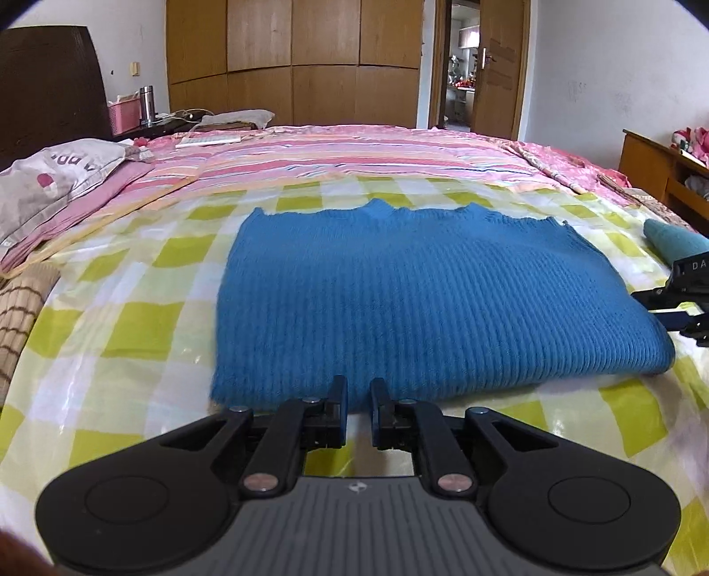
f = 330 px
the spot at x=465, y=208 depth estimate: 0.350 meters
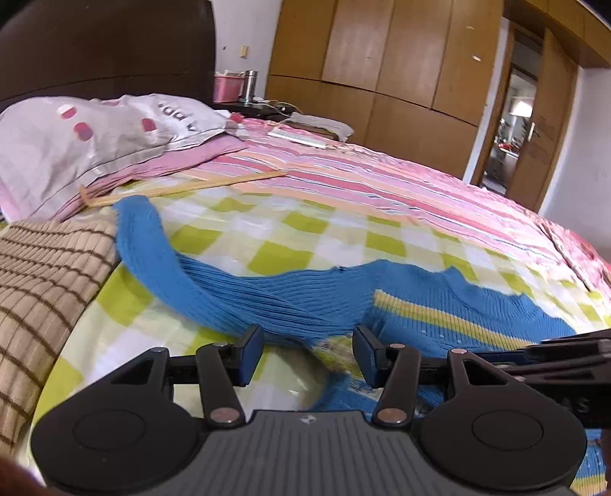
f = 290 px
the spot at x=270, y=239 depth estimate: 0.327 meters
